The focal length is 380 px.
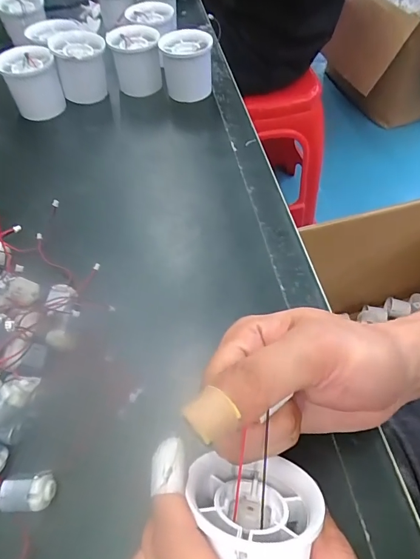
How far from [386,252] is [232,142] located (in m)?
0.62

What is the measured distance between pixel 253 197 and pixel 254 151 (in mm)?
67

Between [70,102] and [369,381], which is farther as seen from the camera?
[70,102]

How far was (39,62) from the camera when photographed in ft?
1.28

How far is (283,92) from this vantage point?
0.95 meters

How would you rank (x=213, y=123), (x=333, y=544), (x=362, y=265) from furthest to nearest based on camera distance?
(x=362, y=265) > (x=213, y=123) > (x=333, y=544)

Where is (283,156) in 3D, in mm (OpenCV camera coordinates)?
(254, -429, 1314)

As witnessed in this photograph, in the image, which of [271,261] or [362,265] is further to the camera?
[362,265]

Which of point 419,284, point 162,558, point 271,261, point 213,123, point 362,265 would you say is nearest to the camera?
point 162,558

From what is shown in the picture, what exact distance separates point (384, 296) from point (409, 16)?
1.20 meters

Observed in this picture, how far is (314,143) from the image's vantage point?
1033mm

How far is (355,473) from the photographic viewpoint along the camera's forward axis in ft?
0.68

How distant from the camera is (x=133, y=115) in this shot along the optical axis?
0.42 meters

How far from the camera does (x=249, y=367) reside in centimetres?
14.9

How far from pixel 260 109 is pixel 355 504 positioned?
2.947 feet

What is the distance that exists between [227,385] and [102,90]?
39.7cm

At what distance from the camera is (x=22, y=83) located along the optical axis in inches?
15.65

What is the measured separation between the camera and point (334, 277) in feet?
2.86

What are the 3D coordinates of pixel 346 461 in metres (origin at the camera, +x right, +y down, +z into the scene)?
(0.076, 0.101, 0.211)

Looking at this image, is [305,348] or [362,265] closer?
[305,348]

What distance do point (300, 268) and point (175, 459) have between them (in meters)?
0.18

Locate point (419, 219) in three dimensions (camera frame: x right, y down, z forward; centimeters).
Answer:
(44.1, -12.6, 79.5)

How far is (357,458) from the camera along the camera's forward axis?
211 mm
